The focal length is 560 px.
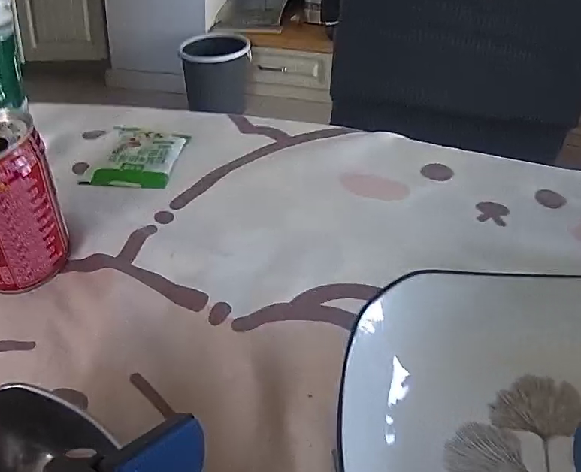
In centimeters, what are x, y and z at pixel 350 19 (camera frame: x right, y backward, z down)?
(7.5, -74.7, -30.4)

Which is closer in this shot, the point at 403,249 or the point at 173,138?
the point at 403,249

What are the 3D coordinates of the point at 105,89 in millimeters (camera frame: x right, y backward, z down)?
(-760, -2146, -593)

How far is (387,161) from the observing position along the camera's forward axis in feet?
1.411

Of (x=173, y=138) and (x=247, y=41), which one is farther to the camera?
(x=247, y=41)

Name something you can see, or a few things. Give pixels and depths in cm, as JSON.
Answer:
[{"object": "red can", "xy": [5, 214], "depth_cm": 29.4}, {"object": "white leaf-print plate", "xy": [541, 417], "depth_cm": 25.9}, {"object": "small round steel bowl", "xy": [30, 428], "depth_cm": 22.6}]

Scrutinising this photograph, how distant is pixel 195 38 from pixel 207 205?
171.1 centimetres

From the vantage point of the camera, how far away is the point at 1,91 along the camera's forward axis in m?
0.352

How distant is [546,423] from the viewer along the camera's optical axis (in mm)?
256

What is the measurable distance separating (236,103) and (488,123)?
126.6 centimetres

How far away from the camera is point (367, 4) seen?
727 millimetres

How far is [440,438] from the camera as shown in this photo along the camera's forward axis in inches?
9.96

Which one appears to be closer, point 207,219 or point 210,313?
point 210,313

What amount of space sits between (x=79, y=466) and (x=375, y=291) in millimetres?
254

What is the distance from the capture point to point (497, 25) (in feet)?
2.330

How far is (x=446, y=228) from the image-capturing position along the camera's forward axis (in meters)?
0.371

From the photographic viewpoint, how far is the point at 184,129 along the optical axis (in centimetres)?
46.6

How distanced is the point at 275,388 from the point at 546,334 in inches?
6.30
